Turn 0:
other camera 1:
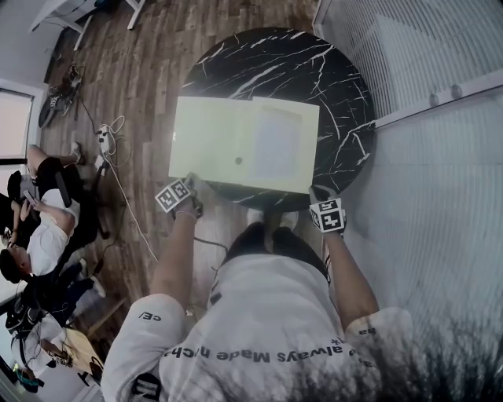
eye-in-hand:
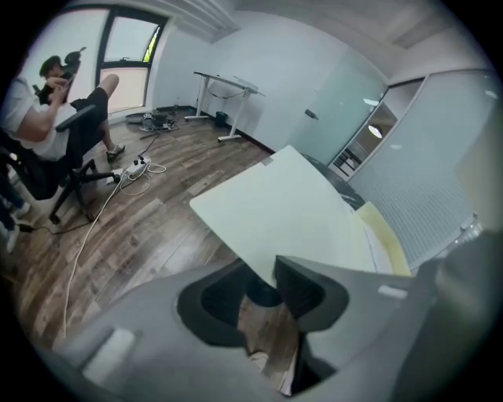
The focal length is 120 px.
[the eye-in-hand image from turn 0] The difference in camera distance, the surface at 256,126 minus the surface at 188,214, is 1.25 metres.
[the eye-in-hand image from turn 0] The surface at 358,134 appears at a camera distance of 1.52 metres.
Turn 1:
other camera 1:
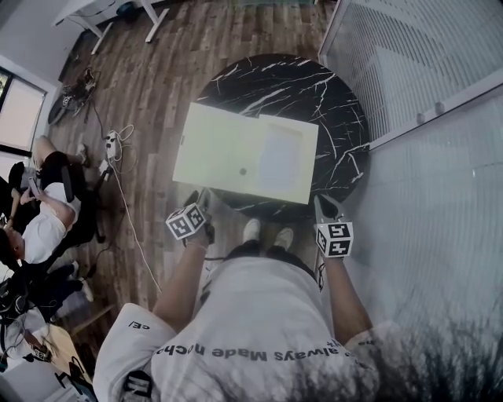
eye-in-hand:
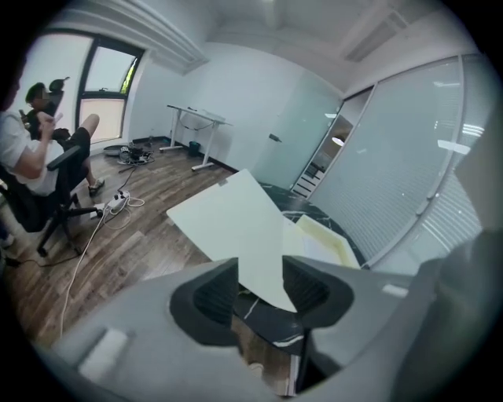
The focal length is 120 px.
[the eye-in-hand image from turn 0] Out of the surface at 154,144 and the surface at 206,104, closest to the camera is the surface at 154,144.
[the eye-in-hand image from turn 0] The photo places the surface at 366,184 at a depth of 0.88 metres.
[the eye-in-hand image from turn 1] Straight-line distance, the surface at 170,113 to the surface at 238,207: 3.34 metres.
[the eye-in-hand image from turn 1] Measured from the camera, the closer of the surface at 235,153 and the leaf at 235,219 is the leaf at 235,219.
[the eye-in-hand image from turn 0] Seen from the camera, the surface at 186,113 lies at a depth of 2.08 metres.
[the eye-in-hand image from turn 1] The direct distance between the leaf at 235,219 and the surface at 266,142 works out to 2.11 metres.
